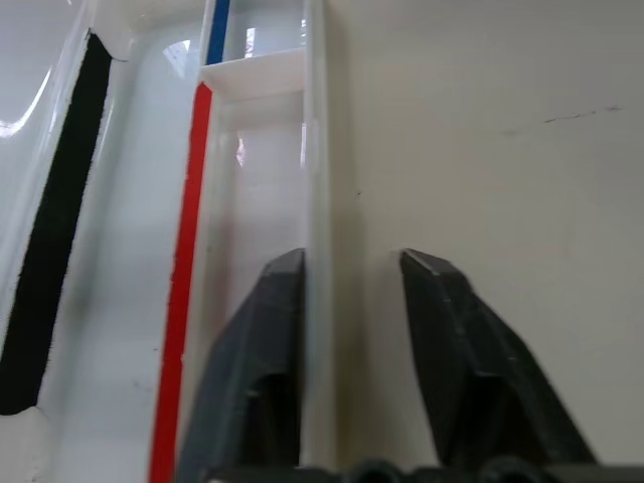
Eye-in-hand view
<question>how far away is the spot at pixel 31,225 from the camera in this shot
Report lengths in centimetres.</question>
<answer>Around 11.8cm</answer>
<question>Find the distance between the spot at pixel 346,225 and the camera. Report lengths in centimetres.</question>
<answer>Around 11.0cm</answer>
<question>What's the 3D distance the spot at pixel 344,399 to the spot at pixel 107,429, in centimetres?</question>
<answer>Around 6.2cm</answer>
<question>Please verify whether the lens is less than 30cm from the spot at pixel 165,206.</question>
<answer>Yes</answer>
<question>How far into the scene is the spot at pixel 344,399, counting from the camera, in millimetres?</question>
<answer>Around 91mm</answer>
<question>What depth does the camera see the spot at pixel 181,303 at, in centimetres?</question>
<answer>Around 10.7cm</answer>
